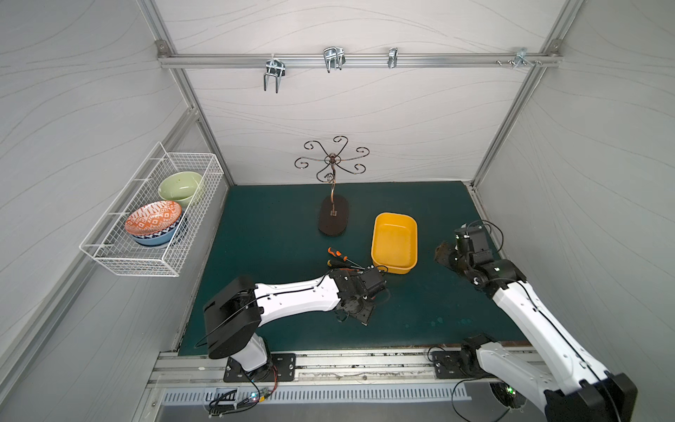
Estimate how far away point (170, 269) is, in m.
0.576
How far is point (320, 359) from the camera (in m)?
0.771
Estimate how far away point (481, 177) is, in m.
1.213
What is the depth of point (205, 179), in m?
0.716
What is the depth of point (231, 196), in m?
1.215
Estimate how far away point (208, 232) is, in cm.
106.8
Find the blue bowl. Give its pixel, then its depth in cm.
(163, 237), 58.3 cm
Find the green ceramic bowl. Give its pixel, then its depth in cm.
(181, 186), 75.0 cm
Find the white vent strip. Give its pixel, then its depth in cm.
(400, 392), 71.6 cm
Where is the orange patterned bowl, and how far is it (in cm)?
(161, 215), 65.7 cm
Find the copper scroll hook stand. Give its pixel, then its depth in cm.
(327, 174), 79.6 cm
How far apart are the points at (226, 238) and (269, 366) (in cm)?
55.9
